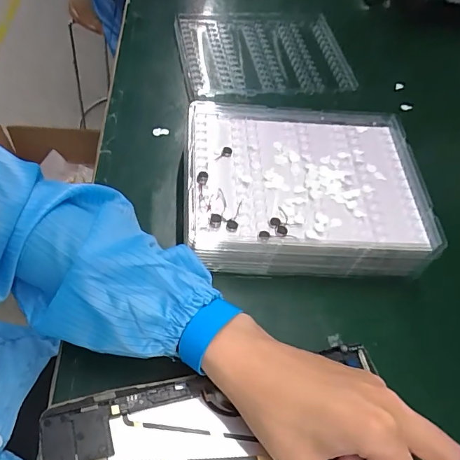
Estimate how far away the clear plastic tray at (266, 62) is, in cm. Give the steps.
Endpoints: (179, 58), (343, 54)
Actual span: about 22.2 cm
Apparent span = sqrt((343 - 179)^2 + (58 - 54)^2) = 164 px
Focal length: about 410 px
Depth = focal length * actual span / apparent span = 410 * 22.2 / 164 = 55.5 cm
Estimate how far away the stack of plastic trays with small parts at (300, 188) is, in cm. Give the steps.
Endpoints: (185, 219), (440, 224)
Actual span: about 24.9 cm
Apparent span = sqrt((440 - 185)^2 + (224 - 219)^2) = 255 px
Depth = focal length * actual span / apparent span = 410 * 24.9 / 255 = 40.0 cm
